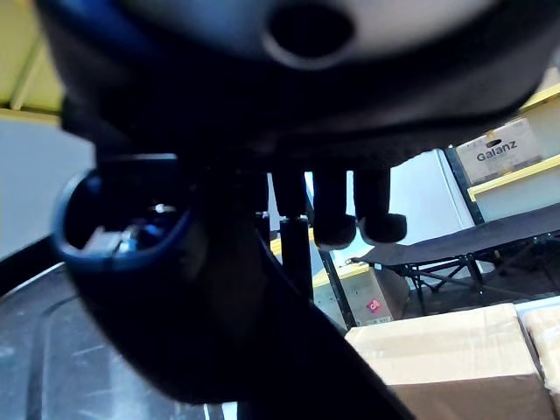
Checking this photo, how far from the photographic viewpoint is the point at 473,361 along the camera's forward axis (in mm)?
237

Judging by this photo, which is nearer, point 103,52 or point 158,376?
point 103,52

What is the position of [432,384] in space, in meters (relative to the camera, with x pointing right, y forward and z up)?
(0.134, 0.239, -0.154)

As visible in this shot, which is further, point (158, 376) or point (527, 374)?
point (527, 374)

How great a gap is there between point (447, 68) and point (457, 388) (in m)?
0.280

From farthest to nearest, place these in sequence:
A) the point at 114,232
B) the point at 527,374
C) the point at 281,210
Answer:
the point at 527,374
the point at 281,210
the point at 114,232

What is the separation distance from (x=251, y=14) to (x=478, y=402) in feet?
1.011

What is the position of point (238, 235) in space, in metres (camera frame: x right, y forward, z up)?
(-0.012, 0.069, -0.006)

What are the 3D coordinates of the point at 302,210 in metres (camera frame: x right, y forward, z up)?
(0.008, 0.122, 0.002)

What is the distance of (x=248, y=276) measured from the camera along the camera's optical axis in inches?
2.82

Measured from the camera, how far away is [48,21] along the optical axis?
0.143 ft

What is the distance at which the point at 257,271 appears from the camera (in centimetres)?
7.4

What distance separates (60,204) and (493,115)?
0.320ft

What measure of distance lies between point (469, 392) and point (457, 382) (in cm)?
1.1

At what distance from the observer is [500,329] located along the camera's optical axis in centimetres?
26.4

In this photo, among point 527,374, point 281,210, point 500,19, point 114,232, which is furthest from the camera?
point 527,374

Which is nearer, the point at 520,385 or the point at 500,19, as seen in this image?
the point at 500,19

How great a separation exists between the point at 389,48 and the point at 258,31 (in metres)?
0.022

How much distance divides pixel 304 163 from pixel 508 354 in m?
0.283

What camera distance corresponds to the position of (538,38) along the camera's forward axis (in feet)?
0.135

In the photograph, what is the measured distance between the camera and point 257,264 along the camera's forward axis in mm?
73

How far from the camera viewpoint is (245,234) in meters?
0.070

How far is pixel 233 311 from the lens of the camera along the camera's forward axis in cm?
6.9
